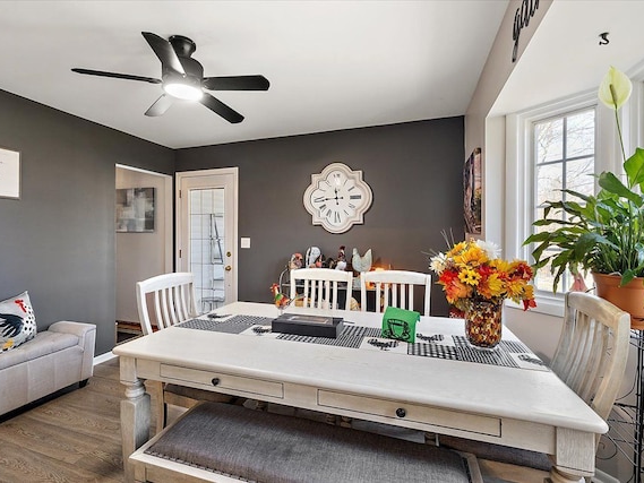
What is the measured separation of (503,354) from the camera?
1.34 m

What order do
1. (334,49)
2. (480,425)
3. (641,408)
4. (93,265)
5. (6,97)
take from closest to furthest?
1. (480,425)
2. (641,408)
3. (334,49)
4. (6,97)
5. (93,265)

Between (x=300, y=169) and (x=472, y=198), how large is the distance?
1865 mm

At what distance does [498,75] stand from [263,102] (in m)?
1.75

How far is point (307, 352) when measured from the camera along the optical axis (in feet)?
4.41

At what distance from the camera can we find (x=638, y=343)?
1.23 meters

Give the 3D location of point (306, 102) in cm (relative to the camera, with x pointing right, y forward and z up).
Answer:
(-14, 274, 119)

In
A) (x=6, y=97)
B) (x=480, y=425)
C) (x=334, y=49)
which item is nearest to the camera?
(x=480, y=425)

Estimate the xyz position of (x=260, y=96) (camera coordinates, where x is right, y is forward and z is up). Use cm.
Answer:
(-50, 261, 118)

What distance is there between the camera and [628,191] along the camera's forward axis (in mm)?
1082

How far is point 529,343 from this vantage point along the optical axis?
2.13 meters

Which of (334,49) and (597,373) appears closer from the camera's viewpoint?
(597,373)

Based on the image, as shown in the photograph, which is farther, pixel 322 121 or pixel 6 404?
pixel 322 121

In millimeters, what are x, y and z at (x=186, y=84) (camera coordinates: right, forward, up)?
(-776, 1815, 897)

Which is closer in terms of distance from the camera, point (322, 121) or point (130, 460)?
point (130, 460)

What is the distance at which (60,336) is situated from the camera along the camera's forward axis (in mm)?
2511

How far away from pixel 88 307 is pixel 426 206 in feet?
11.4

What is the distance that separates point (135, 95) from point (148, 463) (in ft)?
8.43

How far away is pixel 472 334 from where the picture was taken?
140cm

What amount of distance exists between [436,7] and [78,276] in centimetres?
353

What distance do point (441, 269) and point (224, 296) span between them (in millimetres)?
3149

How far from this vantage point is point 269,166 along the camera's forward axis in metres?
3.77

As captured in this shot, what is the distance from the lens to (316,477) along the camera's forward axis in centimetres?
107
